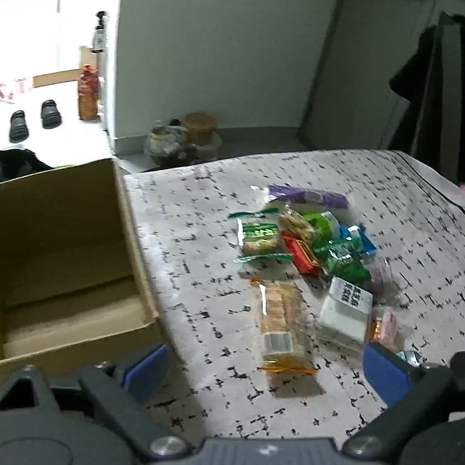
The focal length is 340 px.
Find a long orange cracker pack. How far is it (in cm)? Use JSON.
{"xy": [282, 327], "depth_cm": 28.8}
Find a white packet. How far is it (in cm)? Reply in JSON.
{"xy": [343, 315], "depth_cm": 31.5}
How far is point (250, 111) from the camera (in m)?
1.427
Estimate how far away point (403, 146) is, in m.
0.768
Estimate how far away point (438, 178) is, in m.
0.561
